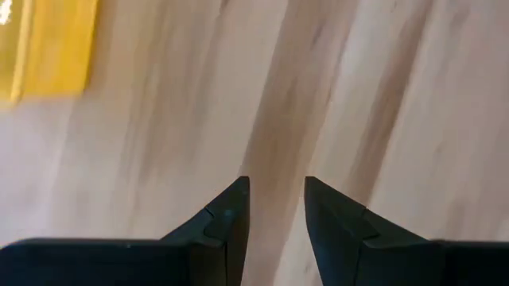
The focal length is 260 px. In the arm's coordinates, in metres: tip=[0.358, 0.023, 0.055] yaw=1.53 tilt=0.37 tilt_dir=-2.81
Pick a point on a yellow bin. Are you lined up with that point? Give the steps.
Yellow bin: pixel (46, 26)
Going straight down, the gripper lands at: (285, 172)
Offset right in the picture ≈ -0.123 m
Offset up in the picture ≈ 0.082 m
Picture right, in the arm's axes = (cos(yaw), sin(yaw)) = (cos(1.53), sin(1.53)) = (0.041, 0.999)
Picture up, in the arm's axes = (-sin(yaw), cos(yaw)) = (-0.999, 0.041)
Move = offset right × picture right + offset up × picture up = -0.123 × (0.041, 0.999) + 0.082 × (-0.999, 0.041) = (-0.087, -0.120) m
Goal = tip + move = (0.358, 0.023) + (-0.087, -0.120) = (0.271, -0.097) m
Length of the move = √((-0.087)² + (-0.120)²) = 0.148 m
Lined up (within 0.02 m)? 0.148 ≥ 0.02, so no
